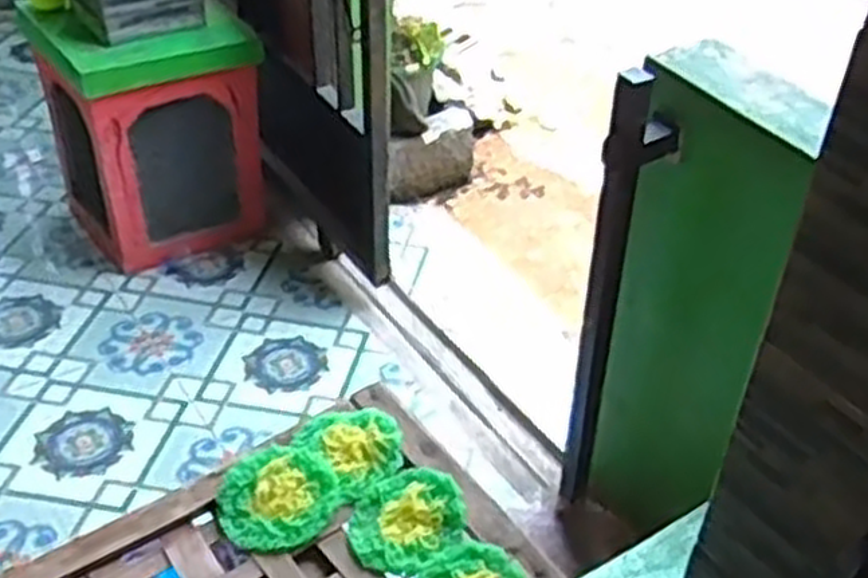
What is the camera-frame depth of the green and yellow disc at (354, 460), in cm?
71.3
